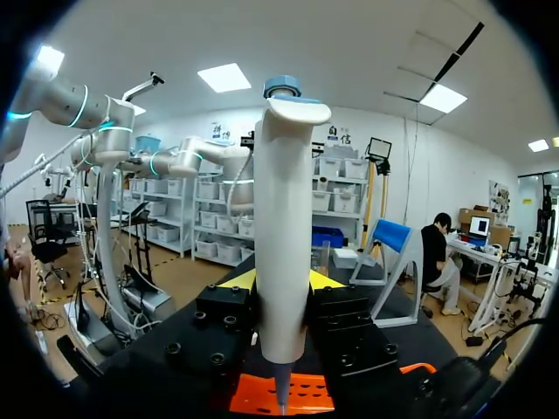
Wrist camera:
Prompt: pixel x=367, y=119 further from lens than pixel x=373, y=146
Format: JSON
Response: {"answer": true}

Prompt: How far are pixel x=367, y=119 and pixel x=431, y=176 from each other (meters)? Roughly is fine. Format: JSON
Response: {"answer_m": 1.5}

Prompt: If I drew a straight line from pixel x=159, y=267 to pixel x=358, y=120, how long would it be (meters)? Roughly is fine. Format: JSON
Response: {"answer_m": 3.7}

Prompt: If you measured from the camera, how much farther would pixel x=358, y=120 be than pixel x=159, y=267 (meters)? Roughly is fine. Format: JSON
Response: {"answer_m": 0.6}

